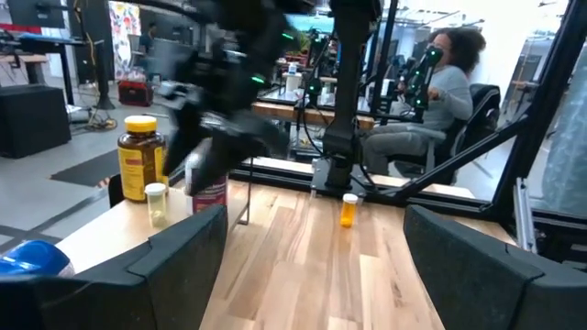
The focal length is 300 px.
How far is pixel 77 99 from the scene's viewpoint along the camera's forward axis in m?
3.75

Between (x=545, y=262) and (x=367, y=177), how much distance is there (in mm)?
627

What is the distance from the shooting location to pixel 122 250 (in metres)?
0.38

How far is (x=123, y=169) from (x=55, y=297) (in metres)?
0.50

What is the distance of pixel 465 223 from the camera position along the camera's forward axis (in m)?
0.62

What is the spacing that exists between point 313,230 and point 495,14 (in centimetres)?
417.5

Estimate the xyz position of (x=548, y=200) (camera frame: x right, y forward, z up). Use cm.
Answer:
(207.1, 240.5, -27.1)

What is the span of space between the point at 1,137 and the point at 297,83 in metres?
2.42

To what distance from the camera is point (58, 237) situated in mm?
1582

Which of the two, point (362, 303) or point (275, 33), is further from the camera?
point (362, 303)

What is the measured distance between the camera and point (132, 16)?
455.1 centimetres

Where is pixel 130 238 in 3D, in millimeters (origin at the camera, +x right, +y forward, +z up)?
(-228, 408, -99)

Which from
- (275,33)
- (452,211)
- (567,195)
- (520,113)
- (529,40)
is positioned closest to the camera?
(275,33)

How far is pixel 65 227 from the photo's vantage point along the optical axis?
5.495 ft

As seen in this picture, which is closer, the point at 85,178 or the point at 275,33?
the point at 275,33

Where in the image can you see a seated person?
(440, 102)

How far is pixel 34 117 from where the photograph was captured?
2478mm

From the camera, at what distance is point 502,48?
342.1cm
